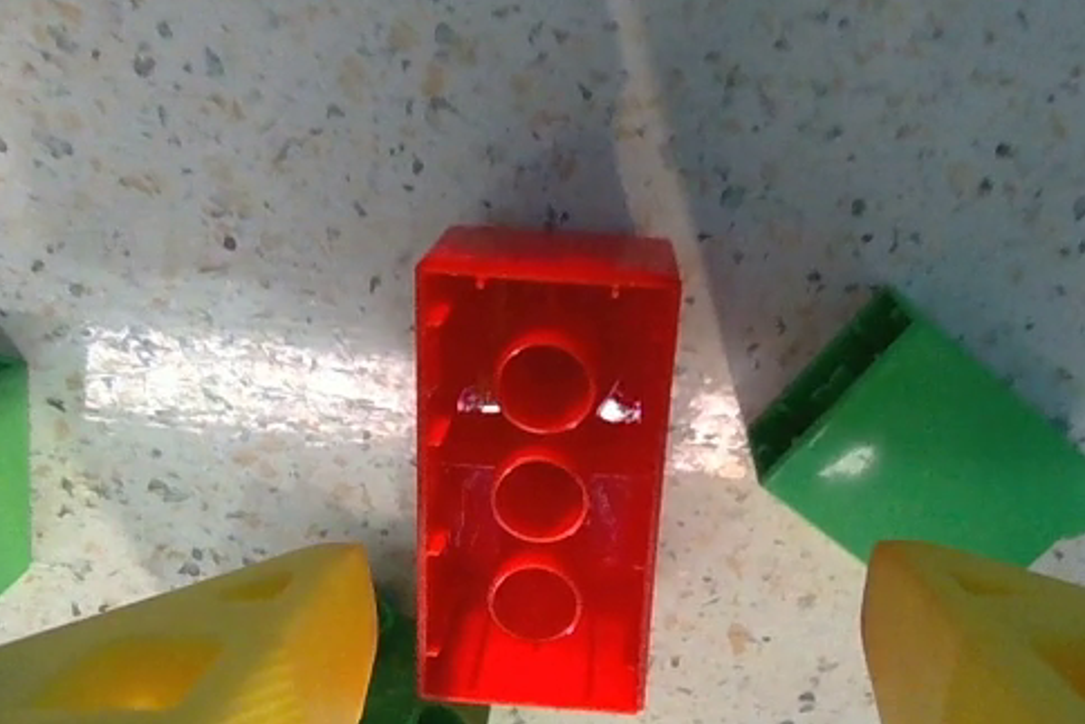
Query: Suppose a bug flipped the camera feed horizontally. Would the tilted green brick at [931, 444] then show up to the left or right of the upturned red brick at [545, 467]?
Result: left
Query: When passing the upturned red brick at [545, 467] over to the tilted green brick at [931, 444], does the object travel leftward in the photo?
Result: no
